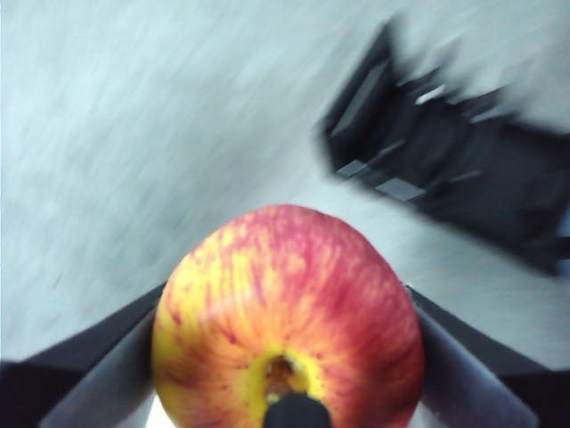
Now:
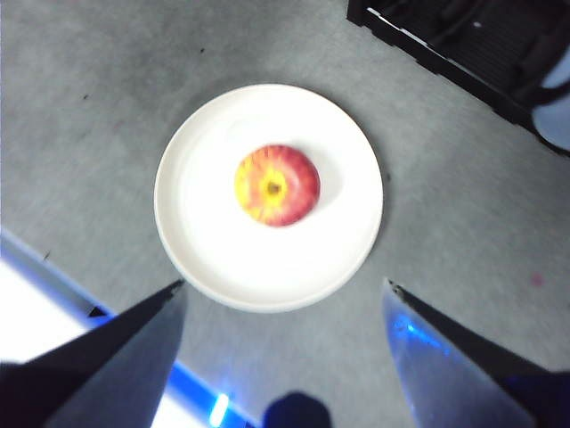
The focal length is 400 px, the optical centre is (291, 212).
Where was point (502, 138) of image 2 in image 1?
[531, 294]
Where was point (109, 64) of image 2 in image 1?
[83, 247]
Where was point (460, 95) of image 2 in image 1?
[467, 246]
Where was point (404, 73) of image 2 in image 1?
[396, 226]
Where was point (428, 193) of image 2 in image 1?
hidden
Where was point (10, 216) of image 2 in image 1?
out of view
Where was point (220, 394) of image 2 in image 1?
out of view
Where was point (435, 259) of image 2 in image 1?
out of view
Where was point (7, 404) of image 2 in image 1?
on the gripper
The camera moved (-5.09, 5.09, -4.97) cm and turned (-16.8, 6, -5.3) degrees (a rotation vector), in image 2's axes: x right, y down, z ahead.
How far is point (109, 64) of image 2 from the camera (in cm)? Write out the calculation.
Match in image 1: (83, 247)
Lens distortion: small
Without the rotation = (83, 247) rotated by (16.8, -6, 5.3) degrees = (23, 103)
Shift in x = 23 − 109 = -86 px
Pixels from centre = 23 − 291 = -268 px
Depth = (focal length × move right − pixels from centre × move ahead) ÷ shift = (400 × (-5.09) − (-268) × (-4.97)) ÷ (-86) = (-2036 − 1331.96) ÷ (-86) = -3367.96 ÷ (-86) = 39.2 cm
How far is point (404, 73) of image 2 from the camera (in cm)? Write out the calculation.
Match in image 1: (396, 226)
Lens distortion: small
Without the rotation = (396, 226) rotated by (16.8, -6, 5.3) degrees = (358, 115)
Shift in x = 358 − 404 = -46 px
Pixels from centre = 358 − 291 = 67 px
Depth = (focal length × move right − pixels from centre × move ahead) ÷ shift = (400 × (-5.09) − 67 × (-4.97)) ÷ (-46) = (-2036 − (-332.99)) ÷ (-46) = -1703.01 ÷ (-46) = 37.0 cm
